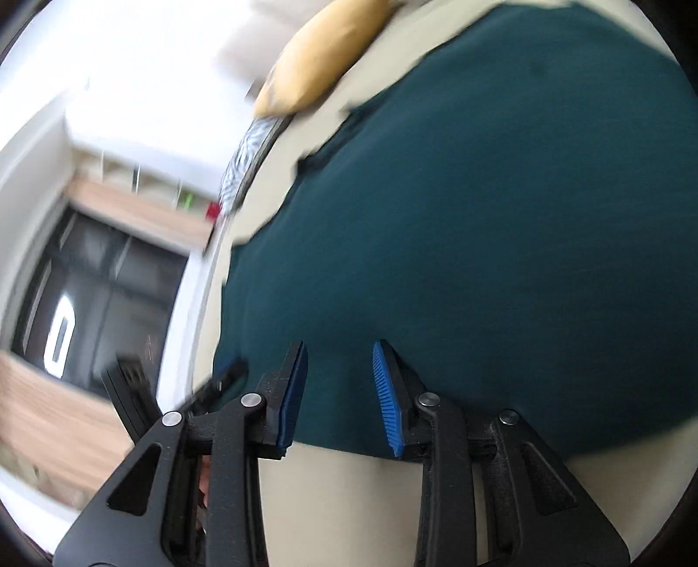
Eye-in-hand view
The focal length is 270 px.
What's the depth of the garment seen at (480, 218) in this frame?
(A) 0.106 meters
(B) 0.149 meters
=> (A) 0.106 meters
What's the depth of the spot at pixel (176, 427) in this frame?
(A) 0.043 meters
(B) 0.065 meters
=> (B) 0.065 meters
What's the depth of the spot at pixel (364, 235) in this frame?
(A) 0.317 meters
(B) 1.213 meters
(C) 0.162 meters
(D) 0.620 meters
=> (C) 0.162 meters
